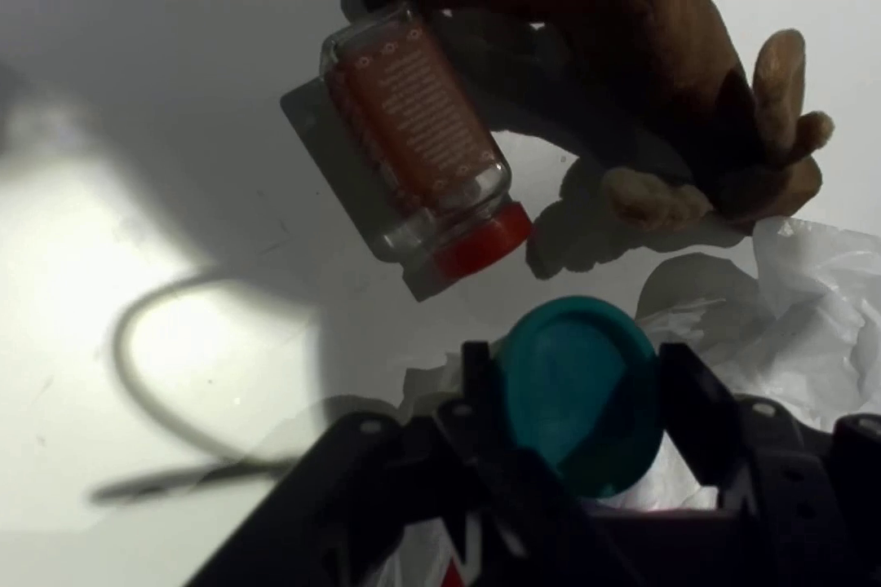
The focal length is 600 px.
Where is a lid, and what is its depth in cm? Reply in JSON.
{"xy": [579, 390], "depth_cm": 15.9}
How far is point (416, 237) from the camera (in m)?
0.279
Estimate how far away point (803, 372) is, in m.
0.315
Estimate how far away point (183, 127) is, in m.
0.254
